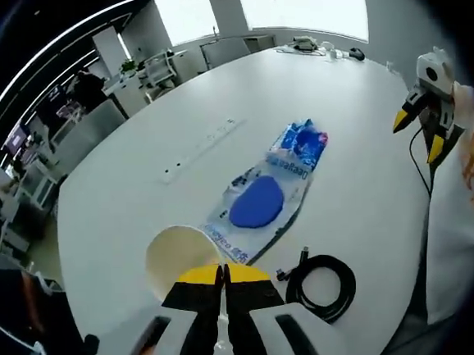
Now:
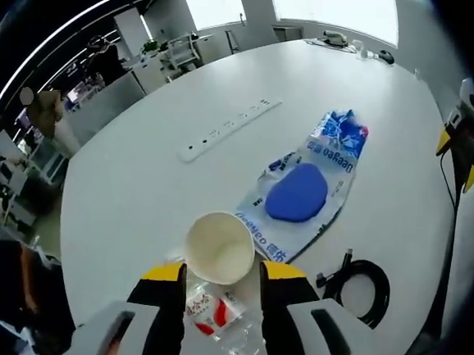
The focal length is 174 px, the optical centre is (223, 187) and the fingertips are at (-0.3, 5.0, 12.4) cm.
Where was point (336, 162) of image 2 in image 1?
[292, 171]
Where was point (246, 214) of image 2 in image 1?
[213, 225]
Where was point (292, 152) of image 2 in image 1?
[252, 167]
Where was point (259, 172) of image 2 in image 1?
[224, 188]
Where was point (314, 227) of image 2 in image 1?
[272, 230]
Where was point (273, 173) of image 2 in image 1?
[235, 188]
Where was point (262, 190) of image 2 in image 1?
[227, 203]
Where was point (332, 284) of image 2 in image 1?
[293, 278]
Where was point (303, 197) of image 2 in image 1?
[261, 206]
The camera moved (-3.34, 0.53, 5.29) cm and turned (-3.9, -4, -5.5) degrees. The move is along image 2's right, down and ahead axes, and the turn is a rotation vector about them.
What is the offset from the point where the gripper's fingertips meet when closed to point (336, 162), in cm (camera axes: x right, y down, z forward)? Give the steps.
Match in image 1: (292, 171)
Lens distortion: too large to triangulate
Estimated depth: about 24.0 cm
Right of the camera: about 18.7 cm
Down from the camera: about -4.1 cm
Offset = (right, down, depth) - fingertips = (18.7, -4.1, 24.0) - (-0.3, 5.0, 12.4) = (19.0, -9.1, 11.6) cm
Between the fingers? no
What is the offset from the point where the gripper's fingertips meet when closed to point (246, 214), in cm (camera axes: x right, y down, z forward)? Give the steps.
Match in image 1: (213, 225)
Lens distortion: small
Corrected for the turn = (213, 225) rotated by (3.9, 4, 5.5) degrees = (222, 212)
Parallax in x = 222 - 246 = -24 px
Pixels from centre = 222 - 223 = -1 px
Depth = (focal length * move right - pixels from centre * move ahead) / parallax = (174 * (-3.34) - (-1) * 5.29) / (-24) = (-581.16 - (-5.29)) / (-24) = -575.87 / (-24) = 24.0 cm
Right of the camera = (x - centre x) * depth / focal length = (246 - 223) * 24.0 / 174 = 3.2 cm
Down from the camera = (y - centre y) * depth / focal length = (214 - 187) * 24.0 / 174 = 3.7 cm
Offset = (right, down, depth) - fingertips = (3.2, 3.7, 24.0) - (-0.3, 5.0, 12.4) = (3.5, -1.3, 11.6) cm
Between the fingers? no
